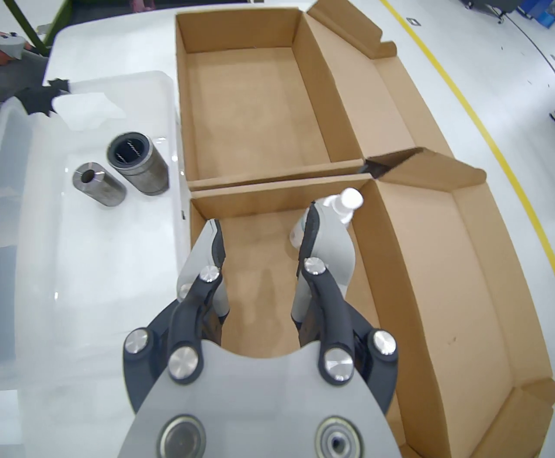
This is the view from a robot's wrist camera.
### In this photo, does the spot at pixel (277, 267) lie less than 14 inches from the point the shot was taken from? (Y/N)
Y

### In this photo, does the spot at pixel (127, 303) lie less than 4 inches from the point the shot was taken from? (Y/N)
N

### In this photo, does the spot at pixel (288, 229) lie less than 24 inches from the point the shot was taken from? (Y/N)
Y

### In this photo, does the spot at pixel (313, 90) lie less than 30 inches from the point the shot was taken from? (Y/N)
Y

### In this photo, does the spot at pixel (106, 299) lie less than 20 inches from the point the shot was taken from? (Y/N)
Y

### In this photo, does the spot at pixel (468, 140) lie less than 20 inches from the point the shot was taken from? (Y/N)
N

